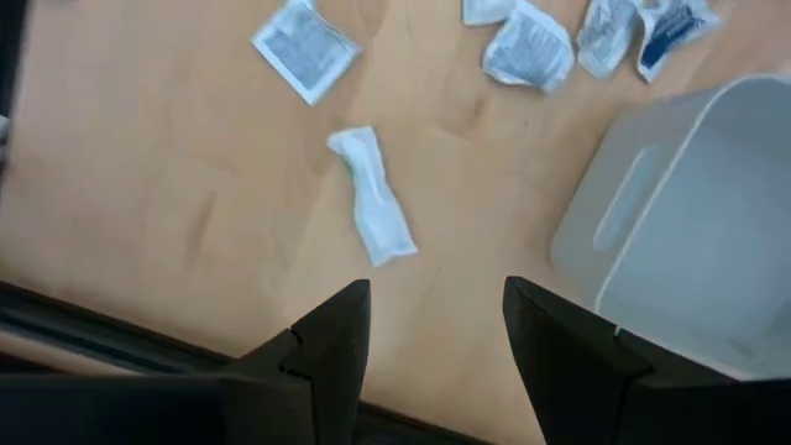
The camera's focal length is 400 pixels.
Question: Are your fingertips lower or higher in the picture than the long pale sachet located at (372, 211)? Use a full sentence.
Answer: The fingertips are lower in the picture.

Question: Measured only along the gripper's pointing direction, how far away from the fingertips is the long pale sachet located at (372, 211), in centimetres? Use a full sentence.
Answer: The approach-axis offset between the TCP and the long pale sachet located at (372, 211) is 14.6cm.

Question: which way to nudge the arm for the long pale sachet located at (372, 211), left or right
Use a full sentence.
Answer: The side of the gripper that the long pale sachet located at (372, 211) is on is the left.

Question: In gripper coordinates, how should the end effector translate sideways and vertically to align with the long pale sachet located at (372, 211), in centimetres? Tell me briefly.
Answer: The gripper should go 2.6cm to the left and 2.5cm down.

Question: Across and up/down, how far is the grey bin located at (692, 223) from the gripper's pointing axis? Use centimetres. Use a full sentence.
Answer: It's 18.9cm to the right and 3.6cm down in the gripper's frame.

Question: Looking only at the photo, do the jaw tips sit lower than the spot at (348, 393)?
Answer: No.

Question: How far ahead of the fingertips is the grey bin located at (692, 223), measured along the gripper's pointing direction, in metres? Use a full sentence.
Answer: The approach-axis offset between the TCP and the grey bin located at (692, 223) is 0.156m.

